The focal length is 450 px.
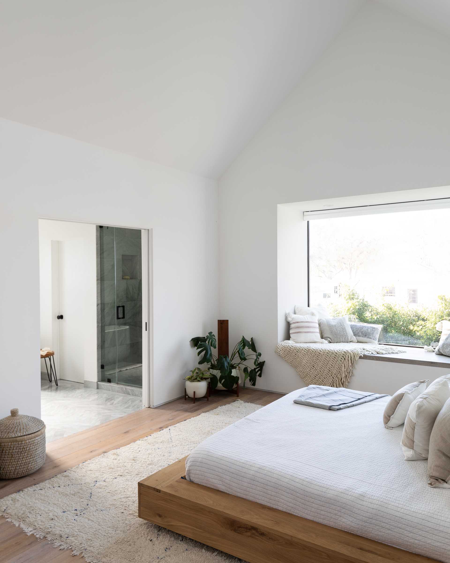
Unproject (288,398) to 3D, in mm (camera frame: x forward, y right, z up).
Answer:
(3352, 474, -872)

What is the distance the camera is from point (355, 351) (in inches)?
181

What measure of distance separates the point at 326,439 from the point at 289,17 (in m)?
3.57

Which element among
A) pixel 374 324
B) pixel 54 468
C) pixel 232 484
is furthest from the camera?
pixel 374 324

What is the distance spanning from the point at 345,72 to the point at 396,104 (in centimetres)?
66

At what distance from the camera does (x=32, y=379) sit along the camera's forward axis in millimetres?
3412

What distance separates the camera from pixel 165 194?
15.5ft

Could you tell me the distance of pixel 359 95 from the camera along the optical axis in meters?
4.52

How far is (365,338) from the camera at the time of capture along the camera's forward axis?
5203 millimetres

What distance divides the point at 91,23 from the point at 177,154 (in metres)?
1.78

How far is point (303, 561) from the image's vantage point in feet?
6.24

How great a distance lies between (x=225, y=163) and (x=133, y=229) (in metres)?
1.38

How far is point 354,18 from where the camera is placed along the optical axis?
4500mm

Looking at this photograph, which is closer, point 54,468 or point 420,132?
point 54,468

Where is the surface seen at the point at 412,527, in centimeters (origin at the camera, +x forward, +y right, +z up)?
(178, 74, -97)

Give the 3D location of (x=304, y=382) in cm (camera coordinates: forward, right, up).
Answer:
(490, 87, -110)

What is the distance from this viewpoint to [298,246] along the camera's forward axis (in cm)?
560

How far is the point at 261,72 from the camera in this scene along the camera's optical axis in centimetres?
440

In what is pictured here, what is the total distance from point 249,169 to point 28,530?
411cm

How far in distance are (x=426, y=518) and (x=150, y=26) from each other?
11.3ft

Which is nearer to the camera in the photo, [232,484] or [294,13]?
[232,484]

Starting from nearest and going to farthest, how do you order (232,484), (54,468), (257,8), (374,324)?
(232,484), (54,468), (257,8), (374,324)

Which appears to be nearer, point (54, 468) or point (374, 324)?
point (54, 468)
